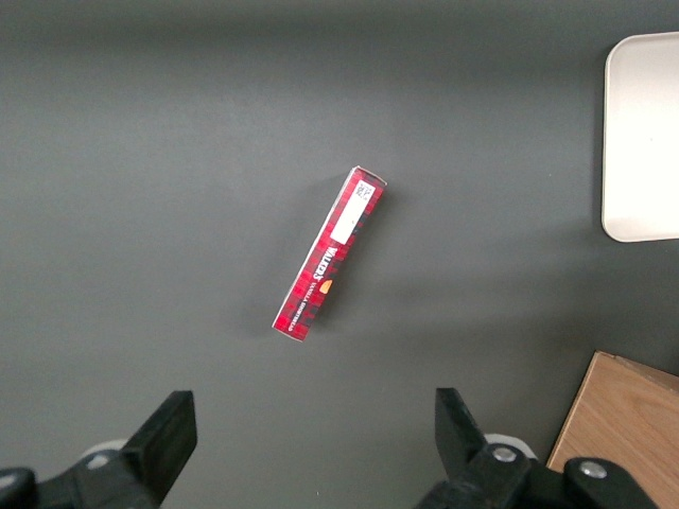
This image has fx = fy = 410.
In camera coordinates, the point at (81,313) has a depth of 57.2 centimeters.
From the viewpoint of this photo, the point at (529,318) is 58.3 centimeters away.
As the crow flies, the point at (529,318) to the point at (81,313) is 63.3 centimeters.
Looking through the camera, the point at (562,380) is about 59.8 centimeters away.
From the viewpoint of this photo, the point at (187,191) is 55.1 centimeters away.
